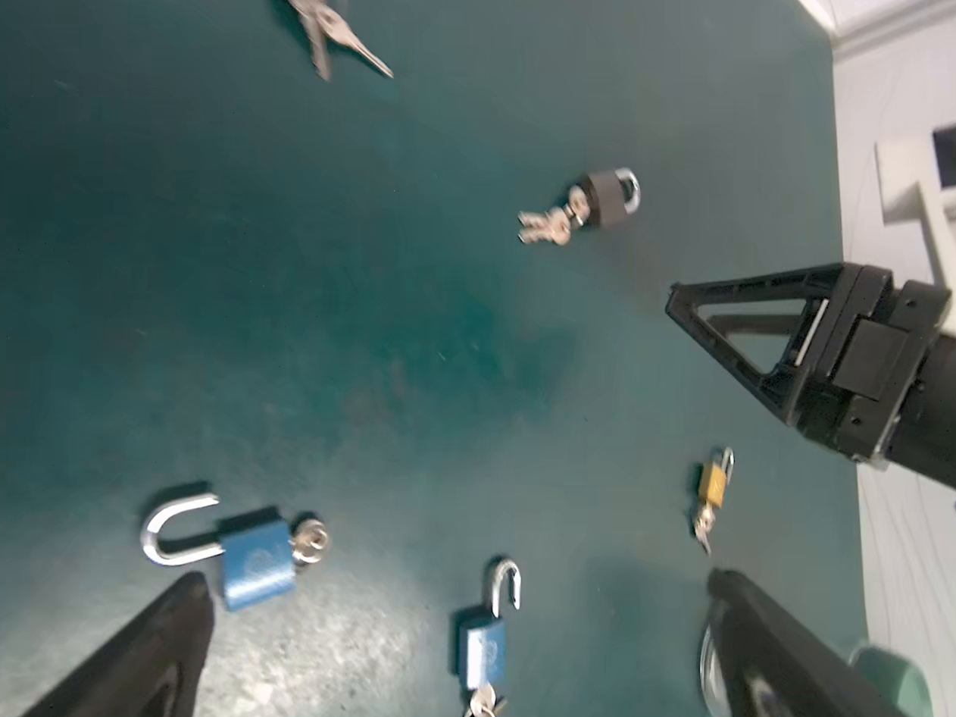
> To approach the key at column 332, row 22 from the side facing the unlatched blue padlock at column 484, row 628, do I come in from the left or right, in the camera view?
right
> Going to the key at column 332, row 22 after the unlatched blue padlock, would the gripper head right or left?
left
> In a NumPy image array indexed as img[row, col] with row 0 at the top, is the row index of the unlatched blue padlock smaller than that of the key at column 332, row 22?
no
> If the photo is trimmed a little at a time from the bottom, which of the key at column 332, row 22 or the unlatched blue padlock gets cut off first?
the unlatched blue padlock
